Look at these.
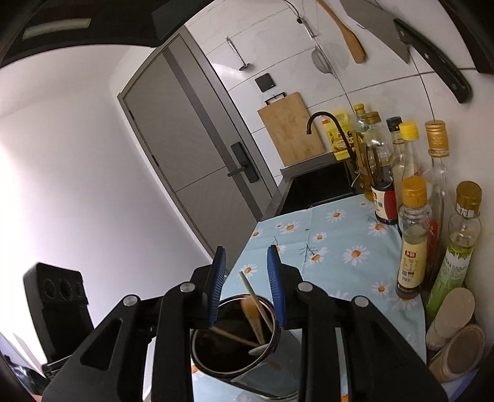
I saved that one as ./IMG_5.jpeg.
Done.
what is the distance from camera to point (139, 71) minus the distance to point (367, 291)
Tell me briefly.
31.5 in farther.
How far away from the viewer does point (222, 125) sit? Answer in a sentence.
I'd estimate 44.1 in.
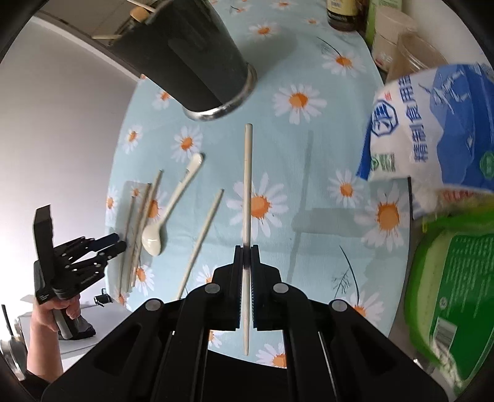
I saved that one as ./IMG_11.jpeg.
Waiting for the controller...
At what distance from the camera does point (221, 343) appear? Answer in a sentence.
It's roughly 7.5 in from the lens.
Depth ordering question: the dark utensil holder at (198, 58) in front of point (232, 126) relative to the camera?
yes
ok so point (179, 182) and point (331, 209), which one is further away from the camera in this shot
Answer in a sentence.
Point (179, 182) is farther.
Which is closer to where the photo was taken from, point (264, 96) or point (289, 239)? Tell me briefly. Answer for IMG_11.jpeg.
Point (289, 239), it seems.
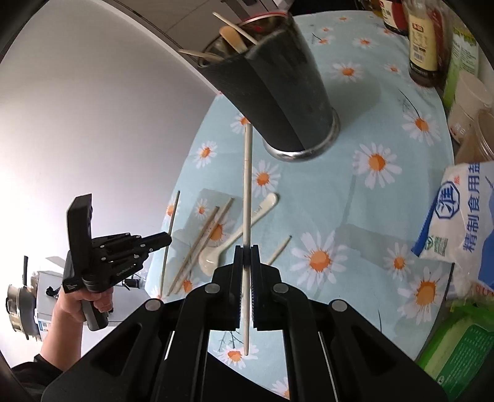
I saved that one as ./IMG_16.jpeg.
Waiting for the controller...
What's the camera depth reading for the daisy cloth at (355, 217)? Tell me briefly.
Close to 7.1 in.
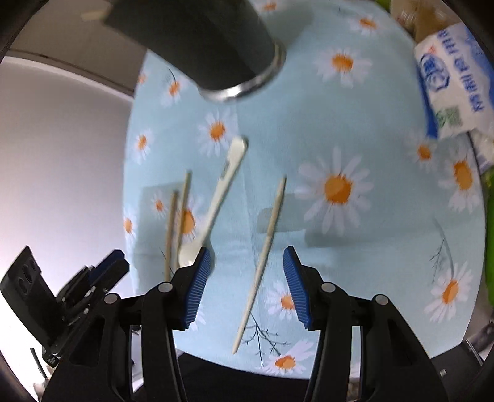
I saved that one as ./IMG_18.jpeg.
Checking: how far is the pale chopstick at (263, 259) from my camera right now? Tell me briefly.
Depth: 6.3 in.
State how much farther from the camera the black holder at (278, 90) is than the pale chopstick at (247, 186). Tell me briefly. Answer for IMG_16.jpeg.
Around 0.8 in, I think.
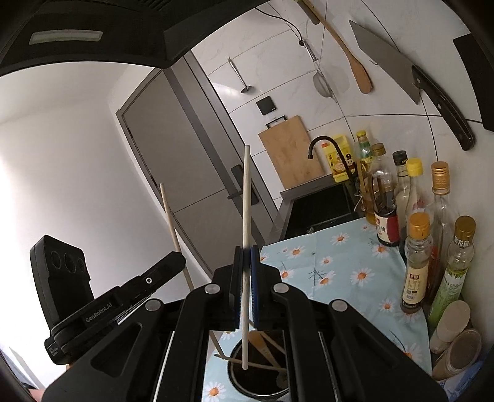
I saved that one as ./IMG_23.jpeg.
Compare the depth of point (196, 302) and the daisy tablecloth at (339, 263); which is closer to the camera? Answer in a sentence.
Point (196, 302) is closest.
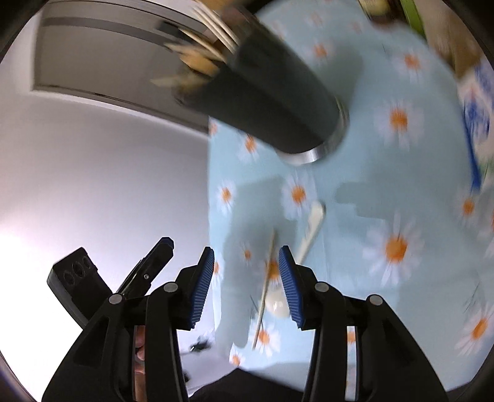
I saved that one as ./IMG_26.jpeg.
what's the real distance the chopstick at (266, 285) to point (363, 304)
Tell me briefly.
About 7.9 in, straight-line.
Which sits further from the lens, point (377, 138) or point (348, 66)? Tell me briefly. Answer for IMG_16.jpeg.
Probably point (348, 66).
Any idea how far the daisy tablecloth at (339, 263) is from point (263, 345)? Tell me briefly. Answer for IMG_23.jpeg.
About 13.4 in apart.
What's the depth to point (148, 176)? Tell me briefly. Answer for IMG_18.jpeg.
About 9.5 in.
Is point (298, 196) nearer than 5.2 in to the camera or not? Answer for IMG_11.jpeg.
no
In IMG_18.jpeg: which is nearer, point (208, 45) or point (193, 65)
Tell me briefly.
Point (208, 45), I think.
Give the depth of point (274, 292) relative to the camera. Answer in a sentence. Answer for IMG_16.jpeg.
The camera is 3.0 in from point (274, 292).
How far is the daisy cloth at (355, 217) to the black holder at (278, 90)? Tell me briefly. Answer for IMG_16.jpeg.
Somewhere around 5.9 in.
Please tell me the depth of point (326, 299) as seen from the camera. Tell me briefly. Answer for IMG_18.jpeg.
Depth: 2.7 in.
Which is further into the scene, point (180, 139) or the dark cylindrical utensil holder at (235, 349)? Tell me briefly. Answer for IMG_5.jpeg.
Point (180, 139), by depth.
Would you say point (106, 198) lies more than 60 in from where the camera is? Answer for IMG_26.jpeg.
no
